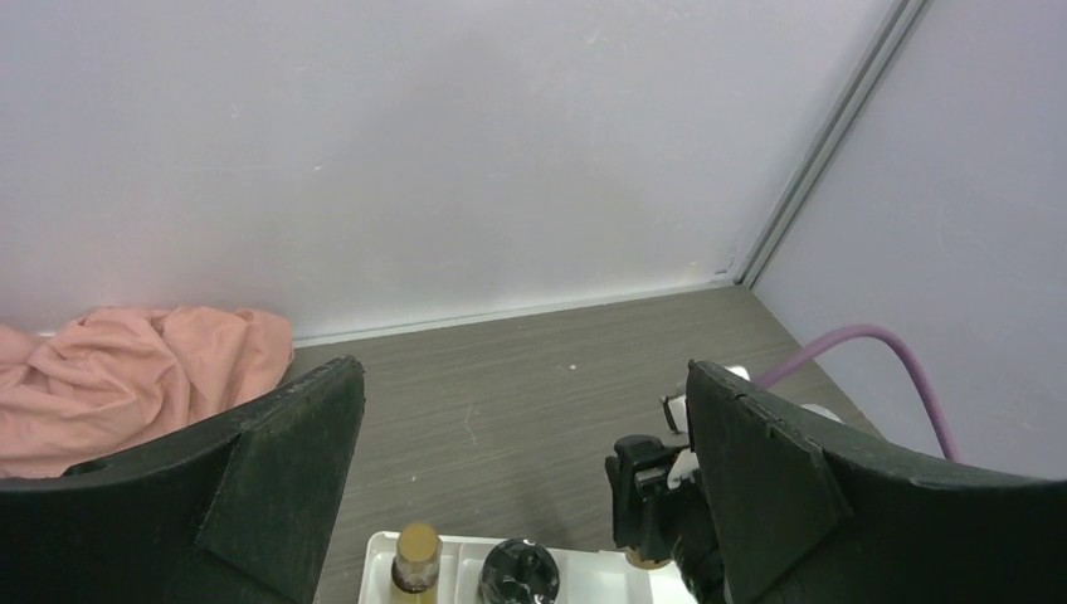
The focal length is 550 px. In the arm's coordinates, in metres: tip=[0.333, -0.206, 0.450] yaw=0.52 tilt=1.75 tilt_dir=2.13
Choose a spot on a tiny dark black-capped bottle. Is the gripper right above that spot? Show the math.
Tiny dark black-capped bottle: pixel (520, 571)
Spot straight below the gripper: below the picture
Offset right in the picture ≈ 0.054 m
Offset up in the picture ≈ 0.087 m
Picture right, in the arm's axes = (cos(yaw), sin(yaw)) = (cos(0.52), sin(0.52)) = (0.868, 0.497)
Picture up, in the arm's axes = (-sin(yaw), cos(yaw)) = (-0.497, 0.868)
Move = offset right * picture right + offset up * picture up = 0.054 * (0.868, 0.497) + 0.087 * (-0.497, 0.868) = (0.004, 0.102) m
Goal = tip + move = (0.333, -0.206) + (0.004, 0.102) = (0.337, -0.104) m
Length of the move = sqrt(0.004^2 + 0.102^2) = 0.102 m
Lined up (within 0.02 m)? 0.102 >= 0.02, so no
